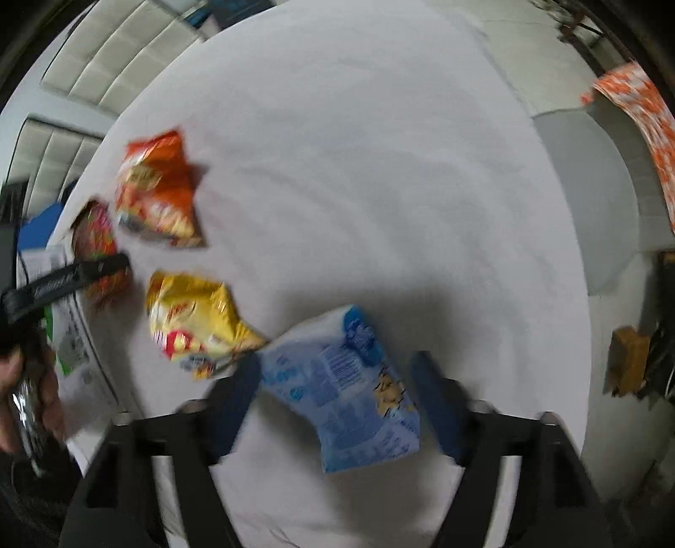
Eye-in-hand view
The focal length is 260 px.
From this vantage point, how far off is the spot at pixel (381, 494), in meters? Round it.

0.16 meters

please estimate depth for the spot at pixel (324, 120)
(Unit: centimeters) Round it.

13 centimeters

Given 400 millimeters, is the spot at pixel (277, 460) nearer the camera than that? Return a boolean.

true

